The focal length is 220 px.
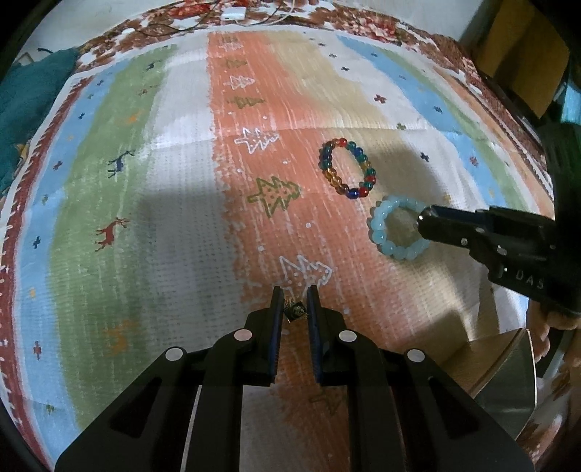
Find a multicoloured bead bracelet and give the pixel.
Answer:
(347, 167)

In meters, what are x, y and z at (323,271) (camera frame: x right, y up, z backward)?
(0.020, -0.022, -0.155)

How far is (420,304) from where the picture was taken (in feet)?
0.509

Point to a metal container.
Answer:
(508,378)

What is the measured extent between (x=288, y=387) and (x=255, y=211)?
0.127m

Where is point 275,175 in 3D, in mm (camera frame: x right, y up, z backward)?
(-16, 54, -181)

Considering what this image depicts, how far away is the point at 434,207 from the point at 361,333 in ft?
0.362

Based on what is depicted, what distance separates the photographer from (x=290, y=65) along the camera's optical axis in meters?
0.277

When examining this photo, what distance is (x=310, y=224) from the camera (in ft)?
0.551

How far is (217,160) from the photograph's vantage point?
18.0cm

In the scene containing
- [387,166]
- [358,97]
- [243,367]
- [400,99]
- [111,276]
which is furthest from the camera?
[400,99]

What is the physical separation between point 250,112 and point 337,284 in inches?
7.72

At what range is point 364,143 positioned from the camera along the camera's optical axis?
8.52 inches

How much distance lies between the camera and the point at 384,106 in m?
0.262

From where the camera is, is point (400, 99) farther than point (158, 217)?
Yes

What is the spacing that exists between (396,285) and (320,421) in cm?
11.6

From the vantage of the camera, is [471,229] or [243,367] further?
[471,229]

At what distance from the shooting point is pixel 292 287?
0.480ft

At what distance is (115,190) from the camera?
0.152 metres
